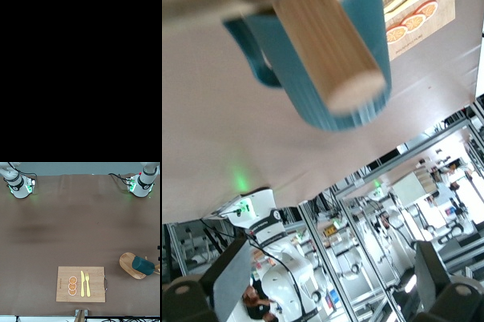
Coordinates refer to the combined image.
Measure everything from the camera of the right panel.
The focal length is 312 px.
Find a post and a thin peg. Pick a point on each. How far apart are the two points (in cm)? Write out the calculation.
Post: at (313, 20), depth ≈ 11.2 cm
Thin peg: at (165, 20), depth ≈ 9.2 cm
Gap across the image ≈ 4.3 cm
Depth gap = 11.2 - 9.2 = 2.0 cm
Distance = sqrt(gap across the image^2 + depth gap^2) = sqrt(4.3^2 + 2.0^2) = 4.7 cm
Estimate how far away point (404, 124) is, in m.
1.40
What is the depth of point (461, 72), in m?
1.13
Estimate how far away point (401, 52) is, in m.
0.73
